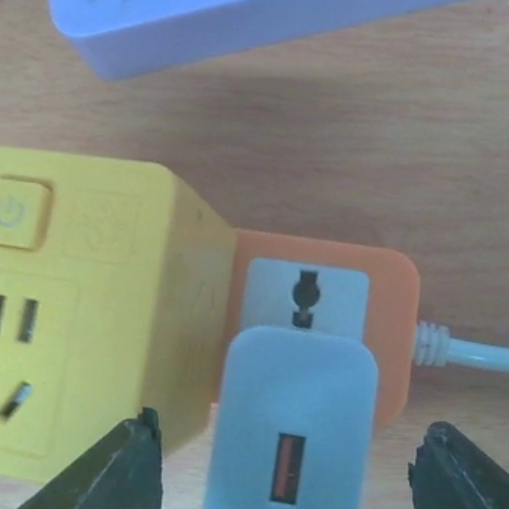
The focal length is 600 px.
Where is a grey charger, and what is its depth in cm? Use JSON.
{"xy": [287, 473], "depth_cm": 10.4}
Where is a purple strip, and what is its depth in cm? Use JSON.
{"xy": [302, 6], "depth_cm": 19.0}
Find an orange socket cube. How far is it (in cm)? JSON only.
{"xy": [393, 322], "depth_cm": 14.9}
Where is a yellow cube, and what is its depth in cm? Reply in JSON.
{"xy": [17, 322], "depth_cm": 10.5}
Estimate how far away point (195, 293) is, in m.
0.123
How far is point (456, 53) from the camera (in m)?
0.203
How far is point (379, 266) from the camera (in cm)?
15.2
